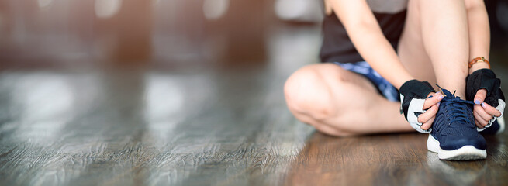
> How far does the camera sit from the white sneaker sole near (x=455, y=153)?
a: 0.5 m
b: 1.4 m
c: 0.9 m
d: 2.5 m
b
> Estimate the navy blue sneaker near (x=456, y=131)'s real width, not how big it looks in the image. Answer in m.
0.1 m
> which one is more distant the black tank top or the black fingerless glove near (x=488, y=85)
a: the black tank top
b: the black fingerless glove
a
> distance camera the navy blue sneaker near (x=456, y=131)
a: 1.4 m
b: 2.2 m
a
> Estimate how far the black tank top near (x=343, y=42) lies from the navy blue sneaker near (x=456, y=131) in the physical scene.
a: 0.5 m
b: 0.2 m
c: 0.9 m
a
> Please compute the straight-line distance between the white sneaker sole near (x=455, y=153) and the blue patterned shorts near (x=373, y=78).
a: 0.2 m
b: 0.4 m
b
